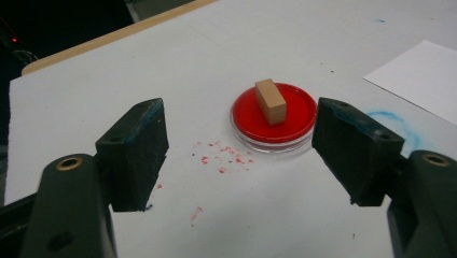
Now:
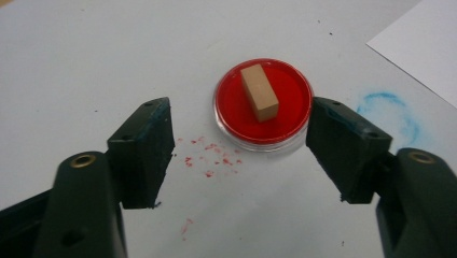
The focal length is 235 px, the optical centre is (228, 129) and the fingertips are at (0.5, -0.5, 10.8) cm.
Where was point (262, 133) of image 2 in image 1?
[272, 134]
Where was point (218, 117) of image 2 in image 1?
[234, 125]
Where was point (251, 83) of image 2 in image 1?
[263, 90]
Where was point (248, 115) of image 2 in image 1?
[260, 120]
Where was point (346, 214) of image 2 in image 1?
[356, 210]
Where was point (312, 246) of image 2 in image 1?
[321, 238]
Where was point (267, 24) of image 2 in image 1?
[279, 65]
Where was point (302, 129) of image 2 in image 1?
[309, 132]
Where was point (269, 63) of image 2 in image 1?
[280, 86]
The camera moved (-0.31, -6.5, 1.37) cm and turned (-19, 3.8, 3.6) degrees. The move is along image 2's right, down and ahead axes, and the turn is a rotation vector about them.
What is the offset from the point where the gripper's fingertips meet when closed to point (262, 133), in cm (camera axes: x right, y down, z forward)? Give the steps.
In image 1: (272, 134)
Lens distortion: small
Corrected for the turn = (272, 134) rotated by (19, -3.8, -3.6) degrees = (255, 52)
Shift in y = 52 - 133 = -81 px
Pixels from centre = 52 - 129 = -77 px
Depth = (focal length · move down - pixels from centre · move ahead) / shift = (235 · (-6.5) - (-77) · 1.37) / (-81) = (-1527.5 - (-105.49)) / (-81) = -1422.01 / (-81) = 17.6 cm
Right of the camera = (x - centre x) · depth / focal length = (262 - 228) · 17.6 / 235 = 2.5 cm
Down from the camera = (y - centre y) · depth / focal length = (133 - 129) · 17.6 / 235 = 0.3 cm
Offset = (right, down, depth) - fingertips = (2.5, 0.3, 17.6) - (0.5, -0.5, 10.8) = (2.0, 0.8, 6.8) cm
Would closing now pinch that exact spot? no
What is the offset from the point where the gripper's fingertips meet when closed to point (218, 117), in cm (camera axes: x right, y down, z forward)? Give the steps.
In image 1: (234, 125)
Lens distortion: small
Corrected for the turn = (234, 125) rotated by (19, -3.8, -3.6) degrees = (215, 44)
Shift in y = 44 - 117 = -73 px
Pixels from centre = 44 - 129 = -85 px
Depth = (focal length · move down - pixels from centre · move ahead) / shift = (235 · (-6.5) - (-85) · 1.37) / (-73) = (-1527.5 - (-116.45)) / (-73) = -1411.05 / (-73) = 19.3 cm
Right of the camera = (x - centre x) · depth / focal length = (218 - 228) · 19.3 / 235 = -0.8 cm
Down from the camera = (y - centre y) · depth / focal length = (117 - 129) · 19.3 / 235 = -1.0 cm
Offset = (right, down, depth) - fingertips = (-0.8, -1.0, 19.3) - (0.5, -0.5, 10.8) = (-1.3, -0.5, 8.5) cm
Would closing now pinch that exact spot? no
